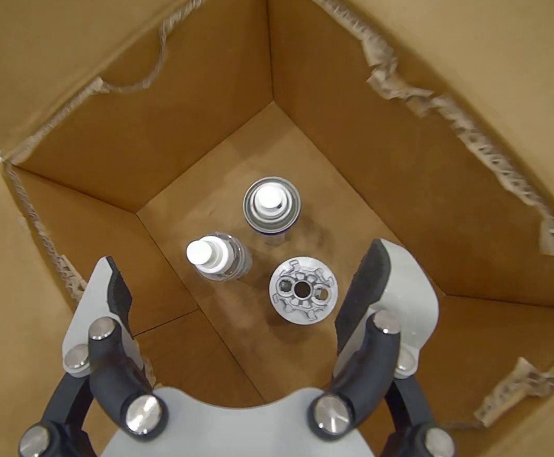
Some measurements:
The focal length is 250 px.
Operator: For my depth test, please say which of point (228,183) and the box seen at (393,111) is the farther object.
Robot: point (228,183)
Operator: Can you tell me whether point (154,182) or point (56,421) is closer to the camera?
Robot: point (56,421)
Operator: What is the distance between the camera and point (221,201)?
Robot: 28.8 cm
